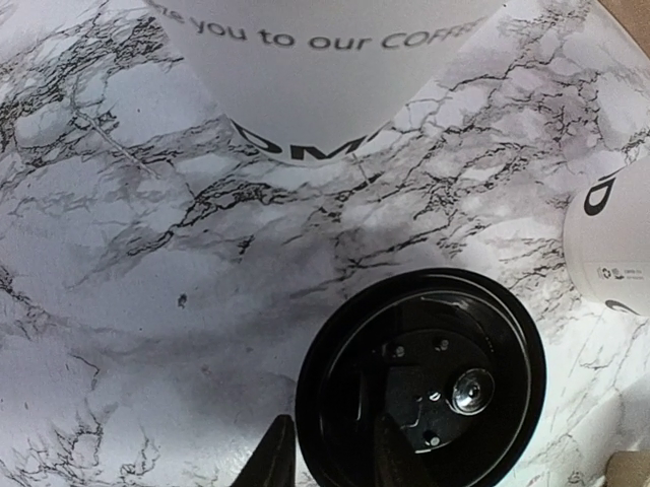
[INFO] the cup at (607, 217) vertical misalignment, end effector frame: Up 5.5 centimetres.
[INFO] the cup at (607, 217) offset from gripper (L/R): Right 10.8 centimetres.
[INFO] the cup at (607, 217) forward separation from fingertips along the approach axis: 3.9 centimetres.
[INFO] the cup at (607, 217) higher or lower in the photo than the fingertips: Higher.
